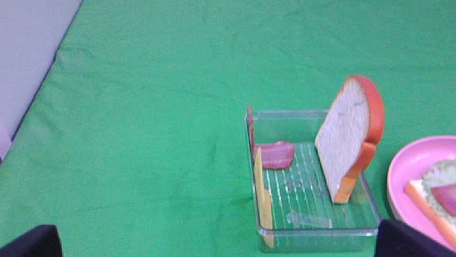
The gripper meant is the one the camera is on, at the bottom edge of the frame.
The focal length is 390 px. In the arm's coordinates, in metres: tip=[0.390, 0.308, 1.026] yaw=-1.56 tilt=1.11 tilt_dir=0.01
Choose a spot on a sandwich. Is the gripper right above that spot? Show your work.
Sandwich: at (442, 193)
Where the gripper would land: below the picture
Error right in the picture: about 0.273 m
Error up in the picture: about 0.218 m
Picture right, in the arm's axes = (cos(yaw), sin(yaw)) = (cos(-1.56), sin(-1.56)) = (0.011, -1.000)
Picture up, in the arm's axes = (-sin(yaw), cos(yaw)) = (1.000, 0.011)
Move = error right * picture right + error up * picture up = 0.273 * (0.011, -1.000) + 0.218 * (1.000, 0.011) = (0.221, -0.271) m
Goal = tip + move = (0.390, 0.308) + (0.221, -0.271) = (0.611, 0.037) m
Length of the move = sqrt(0.221^2 + (-0.271)^2) = 0.350 m
Lined up (within 0.02 m)? 0.350 >= 0.02, so no
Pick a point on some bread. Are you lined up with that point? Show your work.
Bread: at (349, 136)
Where the gripper would land: below the picture
Error right in the picture: about 0.159 m
Error up in the picture: about 0.261 m
Picture right, in the arm's axes = (cos(yaw), sin(yaw)) = (cos(-1.56), sin(-1.56)) = (0.011, -1.000)
Picture up, in the arm's axes = (-sin(yaw), cos(yaw)) = (1.000, 0.011)
Move = error right * picture right + error up * picture up = 0.159 * (0.011, -1.000) + 0.261 * (1.000, 0.011) = (0.263, -0.156) m
Goal = tip + move = (0.390, 0.308) + (0.263, -0.156) = (0.653, 0.152) m
Length of the move = sqrt(0.263^2 + (-0.156)^2) = 0.306 m
Lined up (within 0.02 m)? 0.306 >= 0.02, so no
